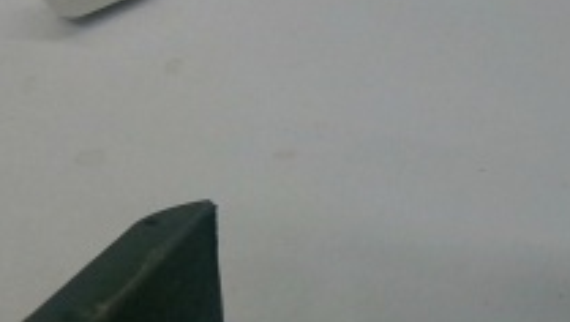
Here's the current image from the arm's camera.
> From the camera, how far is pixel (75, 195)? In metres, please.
0.183
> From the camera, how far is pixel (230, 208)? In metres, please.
0.170
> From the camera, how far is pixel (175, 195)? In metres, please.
0.176
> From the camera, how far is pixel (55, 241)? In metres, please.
0.173
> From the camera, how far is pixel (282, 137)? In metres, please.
0.183
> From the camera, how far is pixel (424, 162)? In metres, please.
0.168
